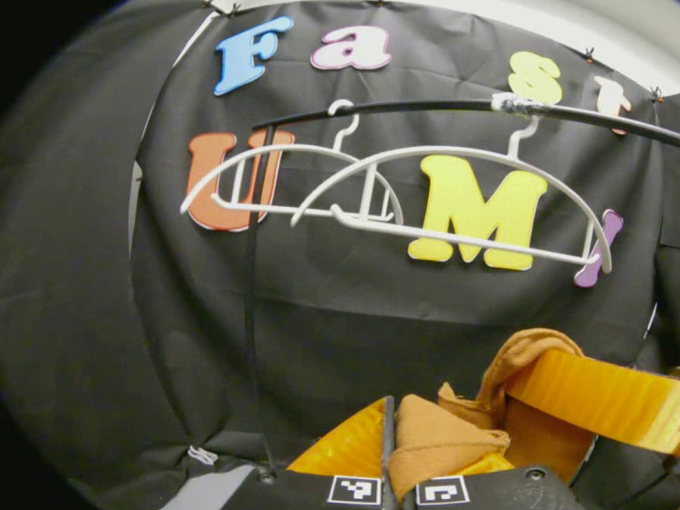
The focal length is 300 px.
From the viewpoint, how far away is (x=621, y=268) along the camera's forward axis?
1.803 feet

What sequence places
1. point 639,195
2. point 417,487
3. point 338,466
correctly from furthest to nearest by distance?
point 639,195 → point 338,466 → point 417,487

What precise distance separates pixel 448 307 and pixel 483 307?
0.306ft

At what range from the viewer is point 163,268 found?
30.17 inches

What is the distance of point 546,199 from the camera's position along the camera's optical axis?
2.024 ft

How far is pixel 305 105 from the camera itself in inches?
26.95

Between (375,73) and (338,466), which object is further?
(375,73)

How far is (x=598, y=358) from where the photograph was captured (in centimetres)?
56.8

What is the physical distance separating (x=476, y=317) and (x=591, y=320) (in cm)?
38.4

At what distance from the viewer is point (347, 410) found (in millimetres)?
730

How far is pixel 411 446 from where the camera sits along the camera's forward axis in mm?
76

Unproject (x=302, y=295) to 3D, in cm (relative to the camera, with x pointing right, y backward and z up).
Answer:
(-9.4, -70.6, -10.9)

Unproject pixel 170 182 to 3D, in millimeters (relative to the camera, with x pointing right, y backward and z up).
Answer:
(-503, -720, 240)

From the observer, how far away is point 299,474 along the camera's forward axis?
0.064 meters

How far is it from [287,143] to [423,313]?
59.3 cm

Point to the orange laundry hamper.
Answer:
(632, 402)

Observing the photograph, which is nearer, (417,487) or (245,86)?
(417,487)

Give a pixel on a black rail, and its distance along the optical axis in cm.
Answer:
(459, 105), 25.2 cm

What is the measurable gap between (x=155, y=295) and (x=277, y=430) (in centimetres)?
61.5
